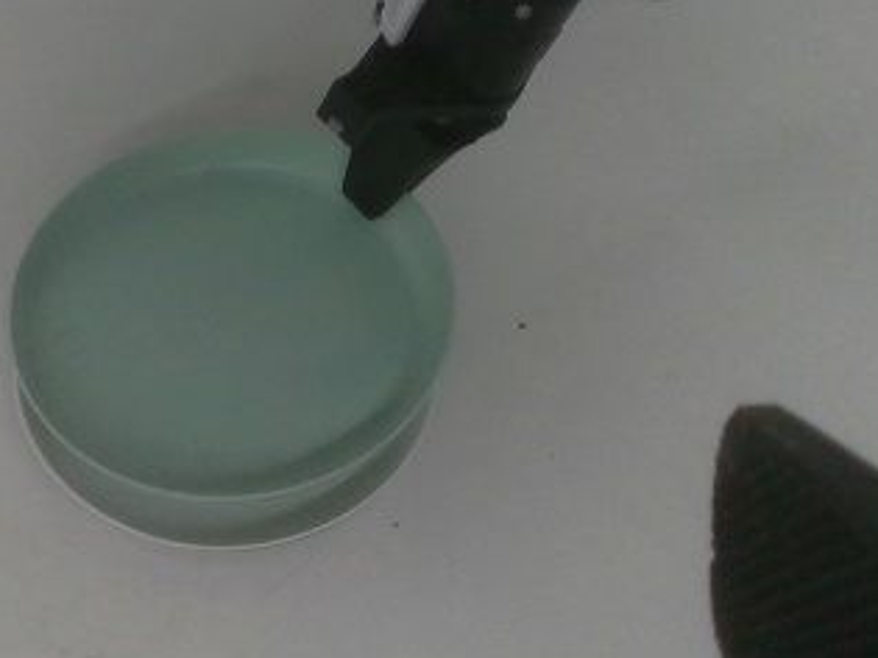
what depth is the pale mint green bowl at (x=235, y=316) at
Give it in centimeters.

58.4cm

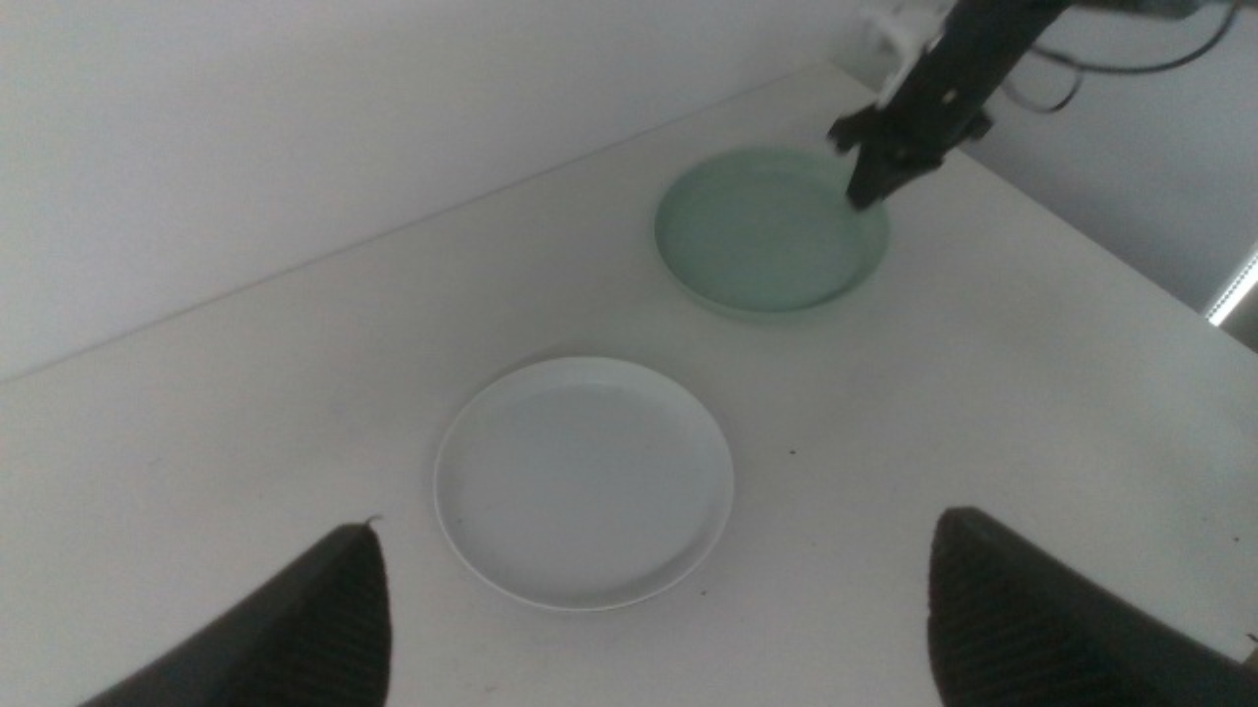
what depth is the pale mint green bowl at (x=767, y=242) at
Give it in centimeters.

71.4cm

